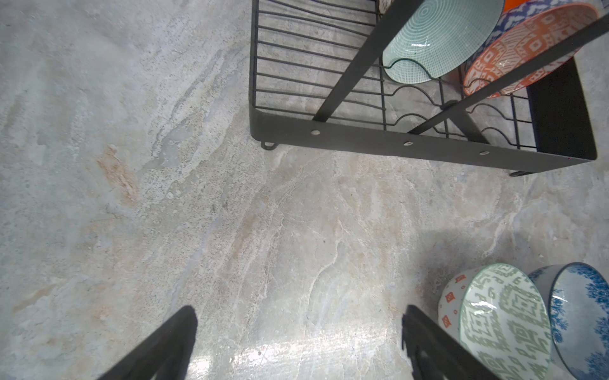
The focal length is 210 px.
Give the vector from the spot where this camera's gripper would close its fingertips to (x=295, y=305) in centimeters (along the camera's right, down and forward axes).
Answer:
(-0.4, 5.5, 12.3)

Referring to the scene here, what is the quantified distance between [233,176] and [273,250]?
83 mm

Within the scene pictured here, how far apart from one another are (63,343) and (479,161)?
1.451 ft

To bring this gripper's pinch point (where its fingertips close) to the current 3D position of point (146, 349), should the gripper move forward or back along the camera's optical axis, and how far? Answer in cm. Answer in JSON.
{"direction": "back", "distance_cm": 2.5}

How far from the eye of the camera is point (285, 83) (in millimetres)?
252

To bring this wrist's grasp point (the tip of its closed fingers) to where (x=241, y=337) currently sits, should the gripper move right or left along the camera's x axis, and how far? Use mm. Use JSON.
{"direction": "left", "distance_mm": 54}

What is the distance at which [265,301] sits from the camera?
211 millimetres

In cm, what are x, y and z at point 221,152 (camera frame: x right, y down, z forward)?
(-8.2, -4.1, 22.3)

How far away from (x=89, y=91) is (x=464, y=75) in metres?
0.443

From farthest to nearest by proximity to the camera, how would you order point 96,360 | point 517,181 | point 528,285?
point 517,181, point 528,285, point 96,360

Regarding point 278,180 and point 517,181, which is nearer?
point 278,180

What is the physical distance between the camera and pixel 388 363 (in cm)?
23.1

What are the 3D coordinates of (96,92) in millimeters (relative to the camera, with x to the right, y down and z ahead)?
(-193, -92, 203)

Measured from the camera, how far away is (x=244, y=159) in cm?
22.7

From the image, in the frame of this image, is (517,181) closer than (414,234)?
No

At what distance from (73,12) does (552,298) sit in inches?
21.91

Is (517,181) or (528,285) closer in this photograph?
(528,285)

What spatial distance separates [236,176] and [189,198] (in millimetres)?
49

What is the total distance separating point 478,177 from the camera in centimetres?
30.3

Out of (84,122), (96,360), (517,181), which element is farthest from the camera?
(517,181)

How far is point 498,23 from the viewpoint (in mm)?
236

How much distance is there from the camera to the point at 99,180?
193 millimetres

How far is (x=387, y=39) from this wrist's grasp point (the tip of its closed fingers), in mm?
130

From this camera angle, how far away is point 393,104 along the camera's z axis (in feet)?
0.930

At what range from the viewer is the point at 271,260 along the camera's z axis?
219mm

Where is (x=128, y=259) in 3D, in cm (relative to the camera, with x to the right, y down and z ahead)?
(-15.2, 5.4, 19.0)

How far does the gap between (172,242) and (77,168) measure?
10.3 centimetres
